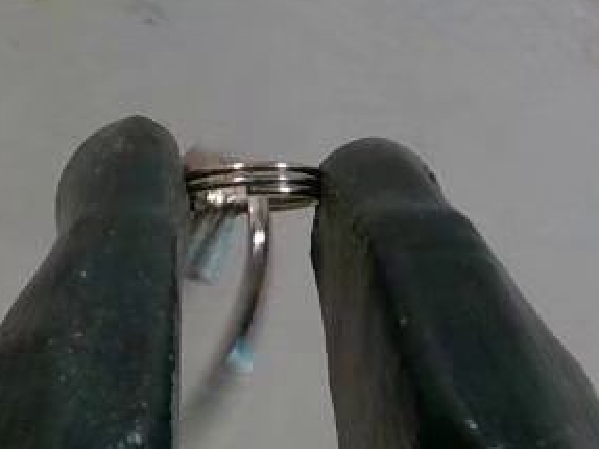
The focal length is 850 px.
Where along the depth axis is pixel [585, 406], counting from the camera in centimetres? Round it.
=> Maybe 7 centimeters.
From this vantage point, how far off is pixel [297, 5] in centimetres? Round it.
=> 48 centimeters from the camera.
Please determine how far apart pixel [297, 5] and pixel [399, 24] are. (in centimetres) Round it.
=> roughly 6 centimeters
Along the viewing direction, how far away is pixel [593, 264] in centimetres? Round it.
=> Roughly 51 centimeters.
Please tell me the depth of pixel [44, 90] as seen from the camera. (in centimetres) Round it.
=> Roughly 54 centimeters from the viewpoint.
